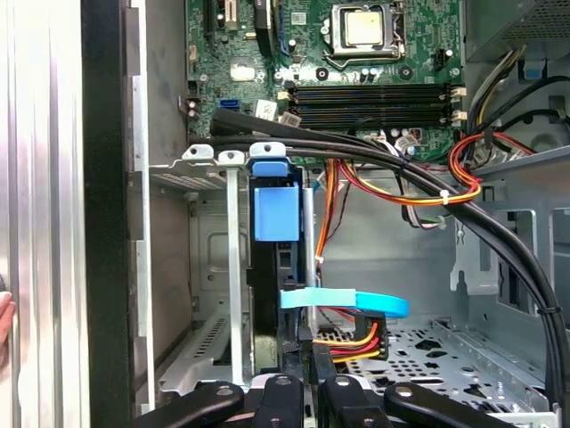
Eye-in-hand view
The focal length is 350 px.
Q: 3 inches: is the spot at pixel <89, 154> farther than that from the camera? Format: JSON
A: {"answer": true}
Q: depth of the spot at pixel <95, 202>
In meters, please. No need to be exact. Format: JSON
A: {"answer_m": 0.15}
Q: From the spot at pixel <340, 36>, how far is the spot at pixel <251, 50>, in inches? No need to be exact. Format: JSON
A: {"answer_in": 3}
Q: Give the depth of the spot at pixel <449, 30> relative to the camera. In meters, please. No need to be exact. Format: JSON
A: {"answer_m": 0.31}
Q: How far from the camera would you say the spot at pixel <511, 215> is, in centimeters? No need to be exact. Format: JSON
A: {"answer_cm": 31}
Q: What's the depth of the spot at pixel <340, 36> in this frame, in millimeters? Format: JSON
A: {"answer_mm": 309}
